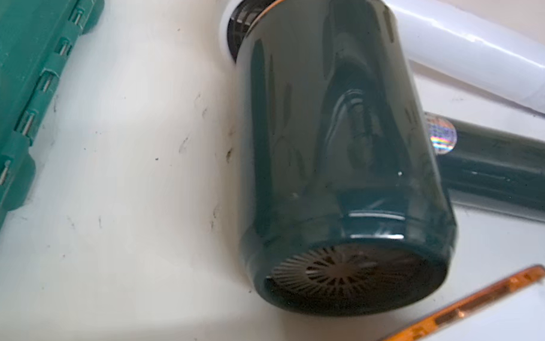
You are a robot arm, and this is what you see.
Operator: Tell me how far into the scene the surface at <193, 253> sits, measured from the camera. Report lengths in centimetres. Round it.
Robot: 17 centimetres.
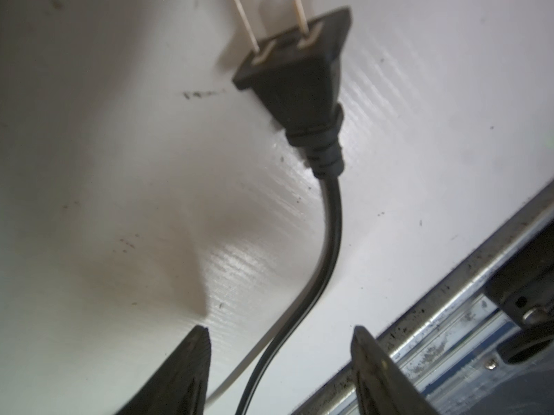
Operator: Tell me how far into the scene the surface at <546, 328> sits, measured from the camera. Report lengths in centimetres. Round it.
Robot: 12 centimetres.
